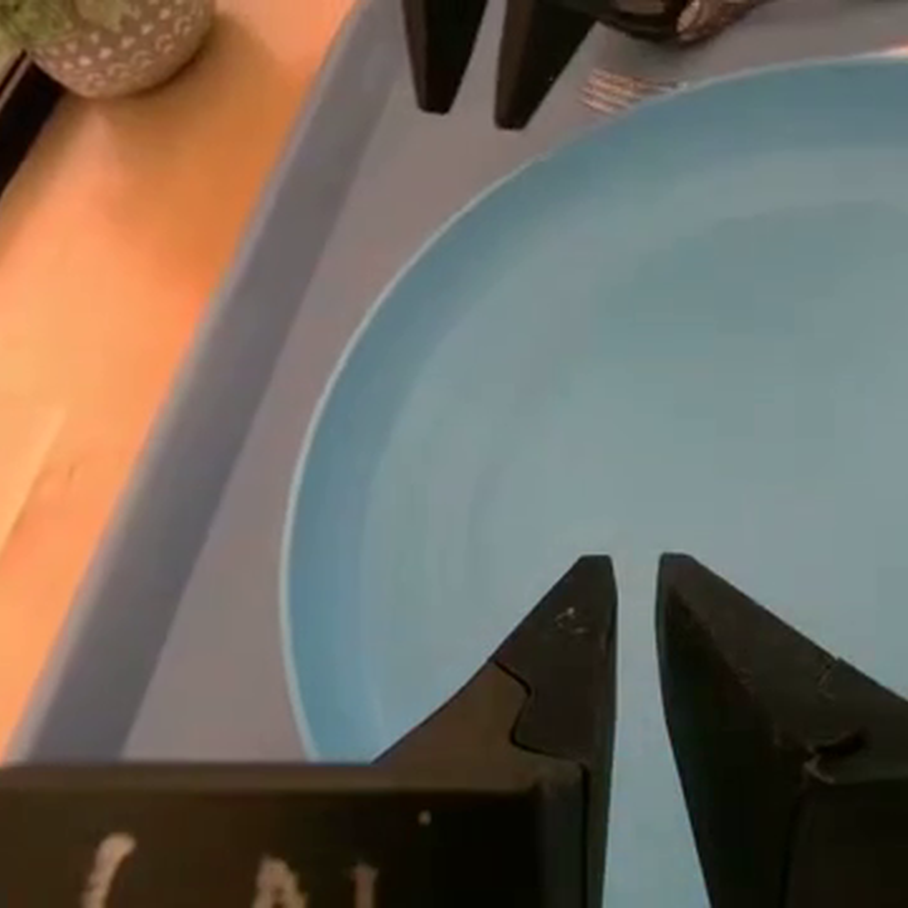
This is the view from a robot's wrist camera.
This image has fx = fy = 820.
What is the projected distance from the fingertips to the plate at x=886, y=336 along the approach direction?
about 0.121 meters
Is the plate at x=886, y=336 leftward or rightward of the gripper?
right
